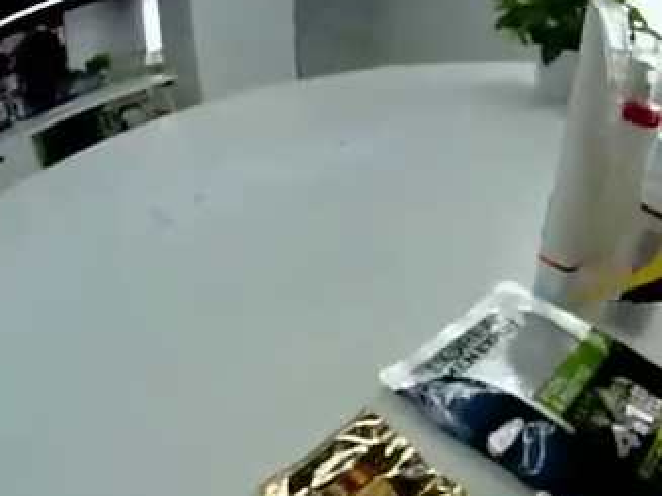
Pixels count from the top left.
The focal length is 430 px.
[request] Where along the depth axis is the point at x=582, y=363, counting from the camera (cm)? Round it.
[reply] Roughly 20 cm.
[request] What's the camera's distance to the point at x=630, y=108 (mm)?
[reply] That's 195 mm.
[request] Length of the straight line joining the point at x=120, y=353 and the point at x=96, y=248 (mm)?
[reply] approx 178 mm
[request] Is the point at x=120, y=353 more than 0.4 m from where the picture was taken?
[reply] no
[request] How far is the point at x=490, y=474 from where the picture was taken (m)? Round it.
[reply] Roughly 0.15 m.
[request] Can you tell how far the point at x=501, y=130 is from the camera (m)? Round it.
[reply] I'd estimate 0.59 m.
